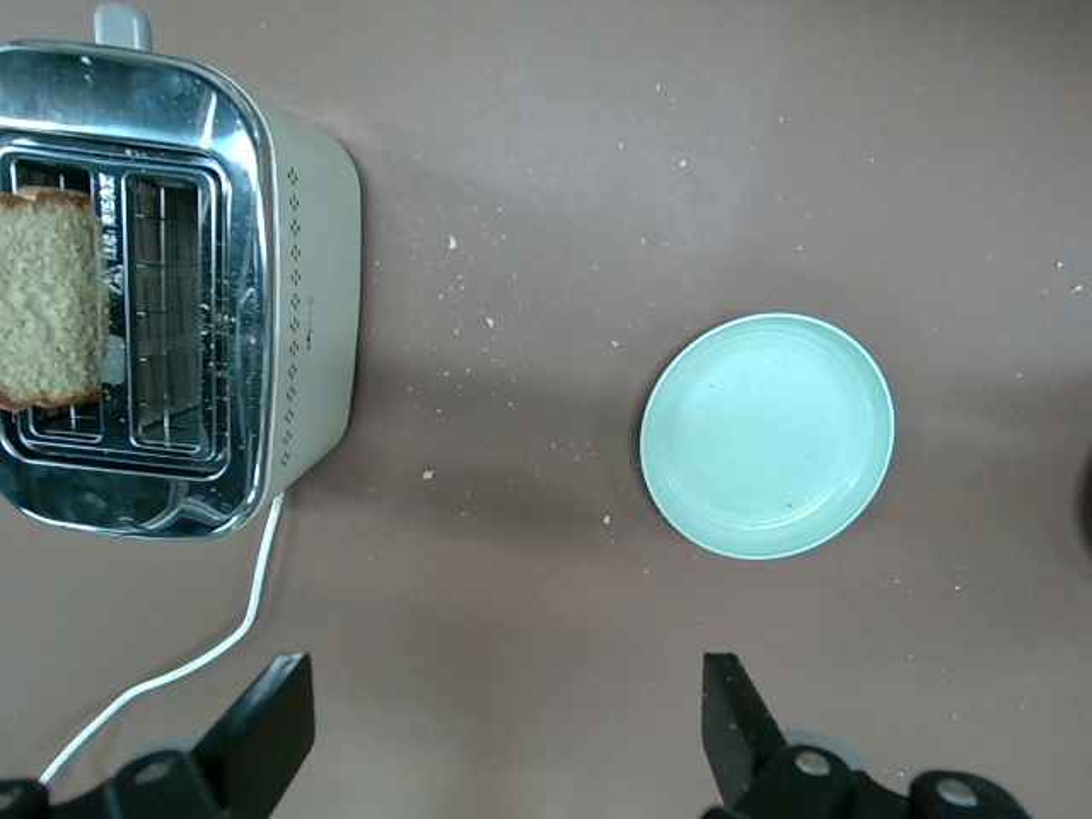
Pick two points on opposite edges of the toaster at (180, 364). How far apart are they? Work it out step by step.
Real span ≈ 24.0 cm
Edges: (180, 60), (180, 538)
Span in the image = 538 − 60 = 478 px
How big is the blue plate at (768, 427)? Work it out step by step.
Real span ≈ 19.9 cm
Edges: (676, 528), (859, 344)
Span in the image = √((859 − 676)² + (528 − 344)²) = 260 px
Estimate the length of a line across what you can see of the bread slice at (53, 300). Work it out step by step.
Real span ≈ 10.5 cm
Edges: (53, 190), (53, 406)
Span in the image = 406 − 190 = 216 px
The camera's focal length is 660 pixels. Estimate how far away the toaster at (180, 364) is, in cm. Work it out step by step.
Depth = focal length × real span ÷ span in the image = 660 × 24.0 ÷ 478 = 33.1 cm
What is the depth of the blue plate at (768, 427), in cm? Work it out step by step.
Depth = focal length × real span ÷ span in the image = 660 × 19.9 ÷ 260 = 50.5 cm
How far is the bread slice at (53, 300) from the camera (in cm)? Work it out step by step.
Depth = focal length × real span ÷ span in the image = 660 × 10.5 ÷ 216 = 32.1 cm
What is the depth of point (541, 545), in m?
0.555
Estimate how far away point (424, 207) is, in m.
0.492
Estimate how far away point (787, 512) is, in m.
0.544
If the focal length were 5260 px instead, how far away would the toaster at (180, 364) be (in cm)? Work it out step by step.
Depth = focal length × real span ÷ span in the image = 5260 × 24.0 ÷ 478 = 264.1 cm
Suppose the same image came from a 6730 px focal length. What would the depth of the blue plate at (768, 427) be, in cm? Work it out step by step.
Depth = focal length × real span ÷ span in the image = 6730 × 19.9 ÷ 260 = 515.1 cm
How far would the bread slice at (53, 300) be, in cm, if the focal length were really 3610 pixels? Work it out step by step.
Depth = focal length × real span ÷ span in the image = 3610 × 10.5 ÷ 216 = 175.5 cm
